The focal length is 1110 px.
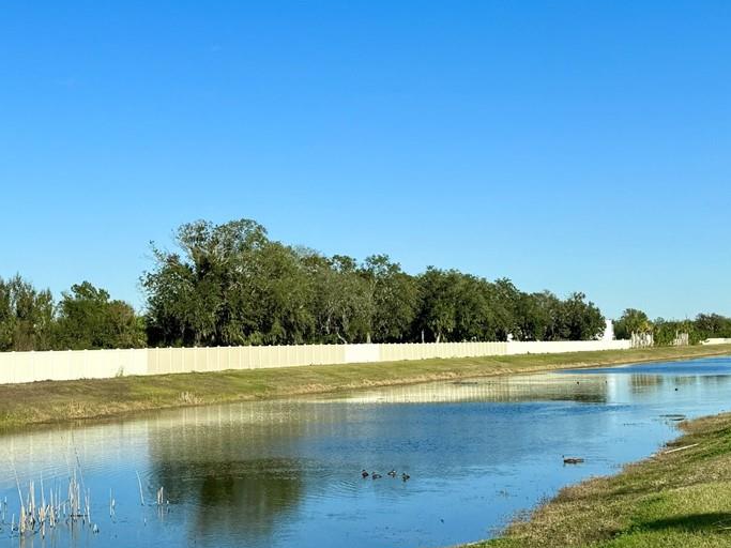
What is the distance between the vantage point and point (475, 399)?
68.5 m

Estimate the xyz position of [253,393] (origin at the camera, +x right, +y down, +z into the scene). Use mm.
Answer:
(-7273, 7518, 70885)

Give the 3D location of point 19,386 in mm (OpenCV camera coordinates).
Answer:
(-18229, 5975, 57305)

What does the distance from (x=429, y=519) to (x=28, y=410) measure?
3123 cm

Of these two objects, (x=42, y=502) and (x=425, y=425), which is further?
(x=425, y=425)

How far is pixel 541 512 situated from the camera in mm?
24571

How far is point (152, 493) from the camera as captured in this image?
2870 centimetres

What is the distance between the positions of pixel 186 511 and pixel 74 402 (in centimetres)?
3049

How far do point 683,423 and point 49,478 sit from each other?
26646 mm

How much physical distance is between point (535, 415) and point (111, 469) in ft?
87.1

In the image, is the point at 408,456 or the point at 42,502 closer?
the point at 42,502

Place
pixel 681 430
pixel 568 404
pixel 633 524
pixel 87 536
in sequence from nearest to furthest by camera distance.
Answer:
pixel 633 524 → pixel 87 536 → pixel 681 430 → pixel 568 404

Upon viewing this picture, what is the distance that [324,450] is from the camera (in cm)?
3986

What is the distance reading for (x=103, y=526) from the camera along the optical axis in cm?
2418

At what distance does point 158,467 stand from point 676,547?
72.7 ft

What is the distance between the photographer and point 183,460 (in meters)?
36.3

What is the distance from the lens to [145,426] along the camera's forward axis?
49.2 metres

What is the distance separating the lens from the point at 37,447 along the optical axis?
1572 inches

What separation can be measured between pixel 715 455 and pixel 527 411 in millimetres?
29498

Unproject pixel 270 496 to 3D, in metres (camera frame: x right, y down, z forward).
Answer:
(-2.49, 5.60, 28.59)

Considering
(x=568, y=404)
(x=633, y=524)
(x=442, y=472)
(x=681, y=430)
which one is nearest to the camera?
(x=633, y=524)

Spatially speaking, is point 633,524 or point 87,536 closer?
point 633,524

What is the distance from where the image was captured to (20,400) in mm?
52868
